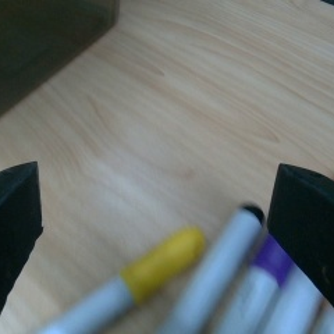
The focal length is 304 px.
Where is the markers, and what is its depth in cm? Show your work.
Position in the image: (220, 277)
Opposite edges: (198, 267), (227, 286)
Span in pixels = sqrt((227 - 198)^2 + (286 - 267)^2) = 35 px
Actual span ≈ 1.6 cm
Distance = focal length * actual span / span in pixels = 304 * 1.6 / 35 = 13.9 cm
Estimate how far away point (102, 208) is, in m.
0.176
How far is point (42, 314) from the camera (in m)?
0.145
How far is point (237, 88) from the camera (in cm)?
23.0
